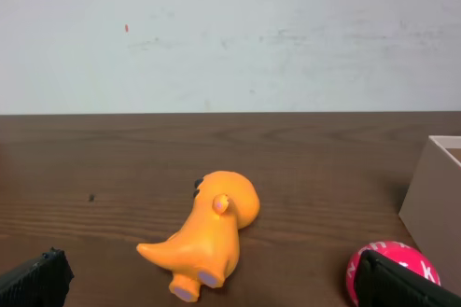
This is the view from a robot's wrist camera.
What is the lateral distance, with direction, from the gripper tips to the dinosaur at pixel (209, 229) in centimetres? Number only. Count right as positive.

0.3

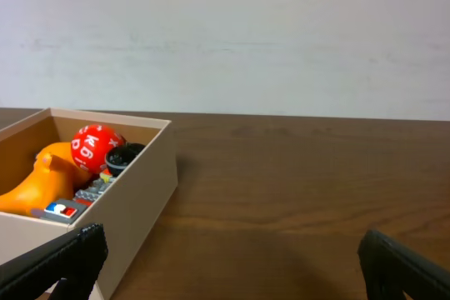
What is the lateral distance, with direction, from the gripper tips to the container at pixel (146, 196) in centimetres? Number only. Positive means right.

-9.3

